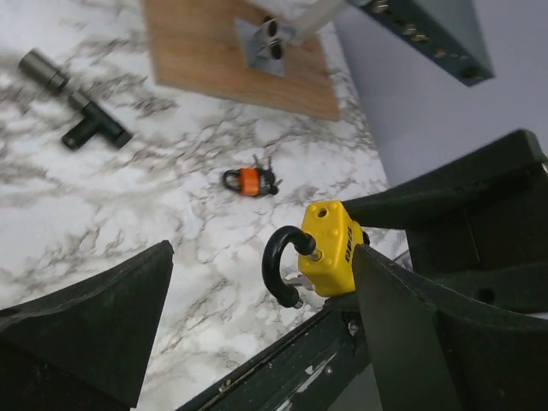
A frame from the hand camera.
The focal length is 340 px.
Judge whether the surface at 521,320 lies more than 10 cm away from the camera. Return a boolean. false
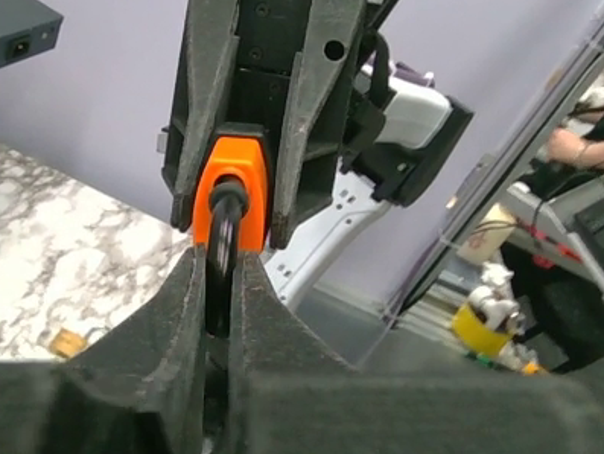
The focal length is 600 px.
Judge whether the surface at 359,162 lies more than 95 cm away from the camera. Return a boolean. false
